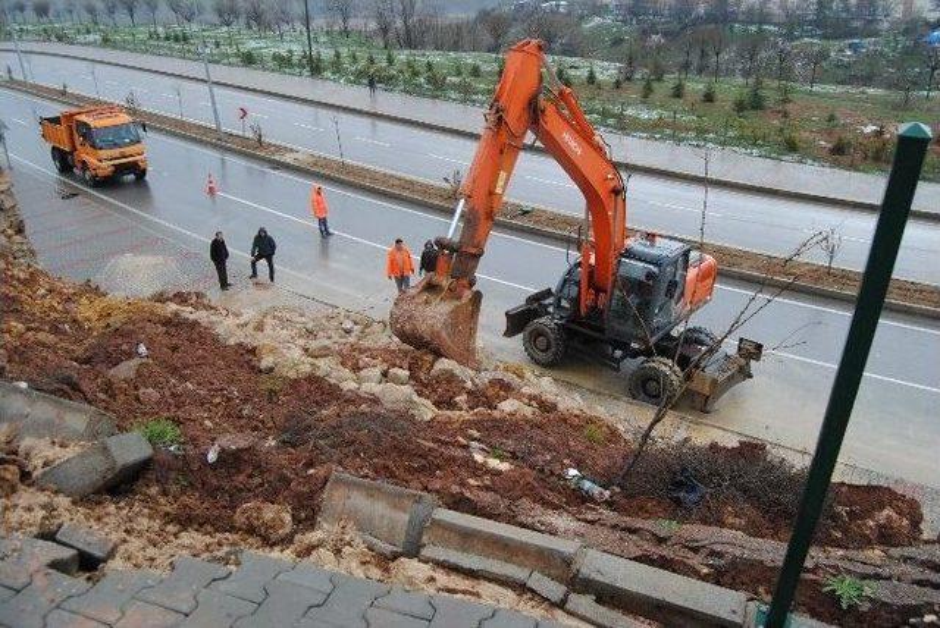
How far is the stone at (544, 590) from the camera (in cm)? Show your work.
Opposite edges: (527, 579), (565, 598)
Physical span ~ 29.5 cm
Apparent span = sqrt((565 - 527)**2 + (598 - 579)**2) = 42 px
Focal length ~ 790 px
Distance = focal length * physical span / apparent span = 790 * 29.5 / 42 = 554.9 cm
